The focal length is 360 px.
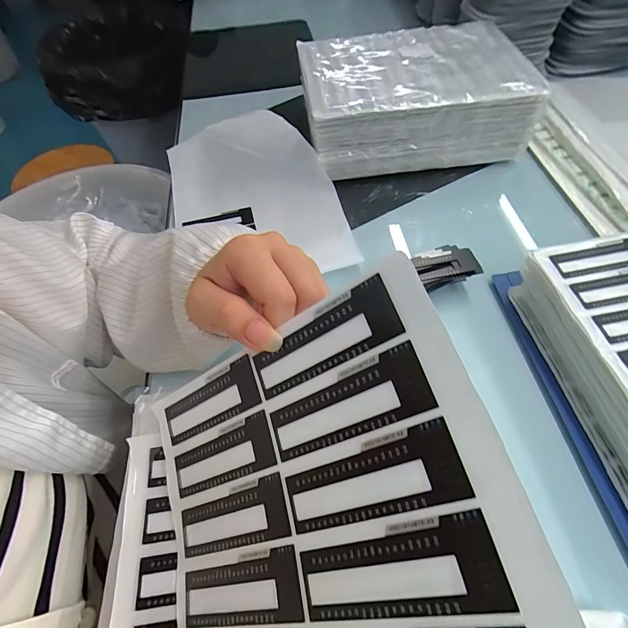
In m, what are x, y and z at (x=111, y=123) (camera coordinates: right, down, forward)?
(-0.701, -0.659, 1.242)

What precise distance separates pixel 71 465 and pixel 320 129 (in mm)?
394

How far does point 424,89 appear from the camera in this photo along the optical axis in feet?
1.351

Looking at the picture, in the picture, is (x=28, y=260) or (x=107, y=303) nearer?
(x=28, y=260)

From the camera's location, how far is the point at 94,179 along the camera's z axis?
831 mm

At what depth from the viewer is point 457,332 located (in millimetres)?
371

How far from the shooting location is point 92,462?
286 mm

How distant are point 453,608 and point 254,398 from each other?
124 millimetres

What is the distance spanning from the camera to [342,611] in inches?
5.75

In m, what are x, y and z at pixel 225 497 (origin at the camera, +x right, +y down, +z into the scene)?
(-0.050, 0.103, 0.202)

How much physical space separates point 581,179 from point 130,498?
0.559m

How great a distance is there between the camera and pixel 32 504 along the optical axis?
0.786 feet

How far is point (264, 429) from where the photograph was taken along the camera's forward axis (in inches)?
7.68

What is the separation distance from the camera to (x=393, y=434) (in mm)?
149

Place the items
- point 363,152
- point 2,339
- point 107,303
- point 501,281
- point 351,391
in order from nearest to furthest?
point 351,391 < point 2,339 < point 107,303 < point 501,281 < point 363,152

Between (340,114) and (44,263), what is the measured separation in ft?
1.045

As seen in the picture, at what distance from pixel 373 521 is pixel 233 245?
0.154m

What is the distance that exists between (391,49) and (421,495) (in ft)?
1.746

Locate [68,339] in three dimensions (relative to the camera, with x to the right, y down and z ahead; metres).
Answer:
(-0.198, 0.020, 0.289)

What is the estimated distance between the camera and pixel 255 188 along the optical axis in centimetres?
50.8

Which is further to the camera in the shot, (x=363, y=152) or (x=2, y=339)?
(x=363, y=152)

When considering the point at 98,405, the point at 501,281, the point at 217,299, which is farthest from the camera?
the point at 501,281

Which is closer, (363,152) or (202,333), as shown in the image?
(202,333)
